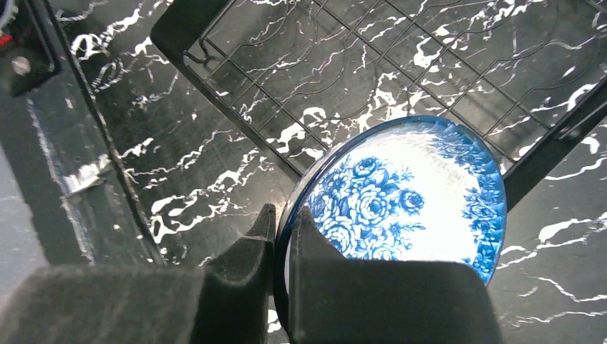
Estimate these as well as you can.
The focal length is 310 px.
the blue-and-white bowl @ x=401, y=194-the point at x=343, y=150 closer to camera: point at x=343, y=150
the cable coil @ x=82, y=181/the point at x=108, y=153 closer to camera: not found
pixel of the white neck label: can't see any white neck label
